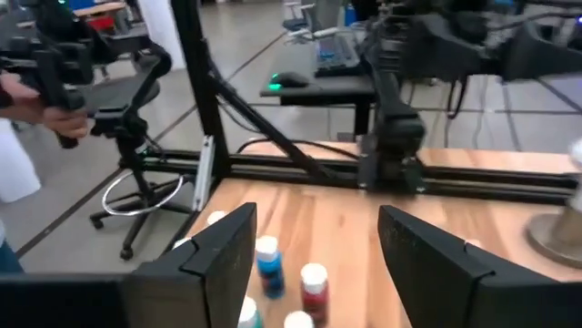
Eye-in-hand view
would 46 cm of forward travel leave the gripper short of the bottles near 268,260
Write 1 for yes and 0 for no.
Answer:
0
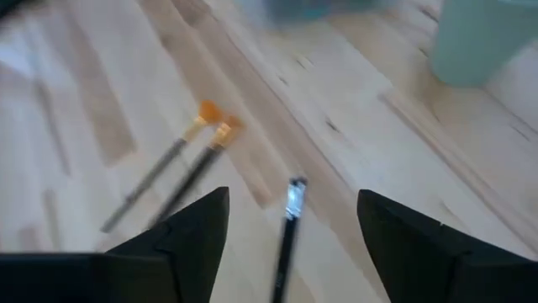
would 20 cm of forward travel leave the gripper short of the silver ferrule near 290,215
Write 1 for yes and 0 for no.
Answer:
0
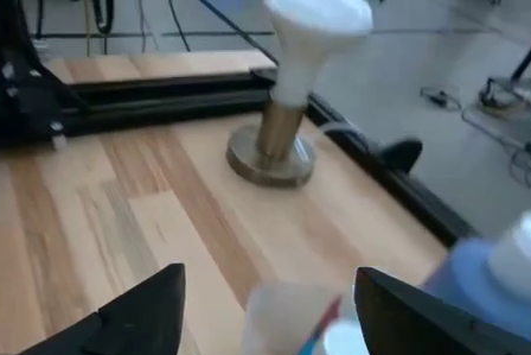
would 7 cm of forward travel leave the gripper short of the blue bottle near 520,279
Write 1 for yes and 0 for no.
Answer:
0
